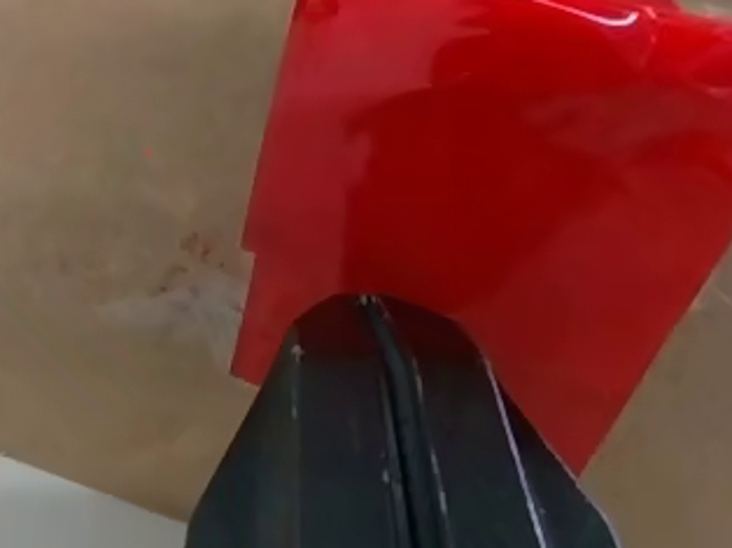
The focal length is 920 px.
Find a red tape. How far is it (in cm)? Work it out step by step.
Pixel: (535, 178)
Opposite edges: (264, 134), (718, 260)
Size in the image = √((718 - 264)² + (260 - 134)²) = 471 px
Real size ≈ 4.4 cm
Depth = focal length · real size / size in the image = 920 · 4.4 / 471 = 8.6 cm
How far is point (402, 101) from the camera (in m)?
0.083
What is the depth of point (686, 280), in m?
0.086
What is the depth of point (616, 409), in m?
0.099
